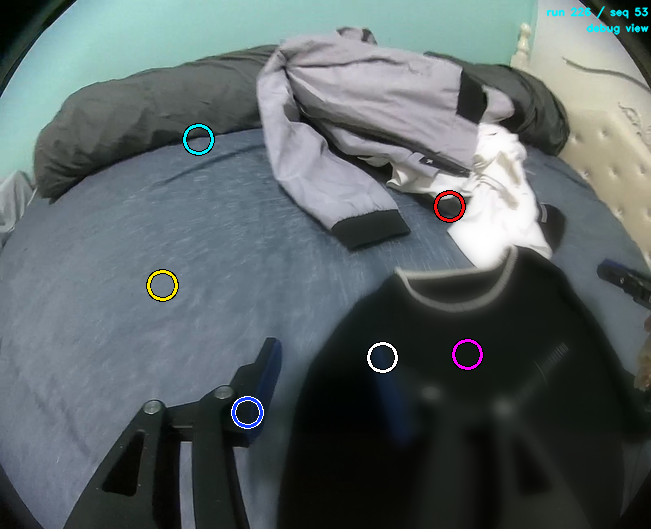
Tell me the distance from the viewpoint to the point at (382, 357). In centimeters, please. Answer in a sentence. The image puts the point at (382, 357) at a depth of 10.1 centimetres.
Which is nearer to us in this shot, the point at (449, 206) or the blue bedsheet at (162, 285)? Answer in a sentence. When the point at (449, 206) and the blue bedsheet at (162, 285) are compared by distance to the camera, the closer is the blue bedsheet at (162, 285).
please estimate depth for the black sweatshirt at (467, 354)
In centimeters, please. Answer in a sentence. In camera coordinates, the black sweatshirt at (467, 354) has a depth of 18.8 centimetres.
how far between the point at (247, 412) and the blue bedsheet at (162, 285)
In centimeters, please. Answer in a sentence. In the real scene, the point at (247, 412) and the blue bedsheet at (162, 285) are separated by 20.9 centimetres, point to point.
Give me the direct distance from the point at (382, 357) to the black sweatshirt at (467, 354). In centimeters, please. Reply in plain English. Straight-line distance, the point at (382, 357) to the black sweatshirt at (467, 354): 13.6 centimetres.
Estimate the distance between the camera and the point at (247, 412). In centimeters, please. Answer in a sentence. The camera is separated from the point at (247, 412) by 6.8 centimetres.
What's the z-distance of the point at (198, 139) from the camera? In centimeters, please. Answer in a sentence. The range from the camera to the point at (198, 139) is 39.1 centimetres.
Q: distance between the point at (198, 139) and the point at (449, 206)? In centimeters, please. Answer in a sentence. The real-world distance between the point at (198, 139) and the point at (449, 206) is approximately 46.8 centimetres.
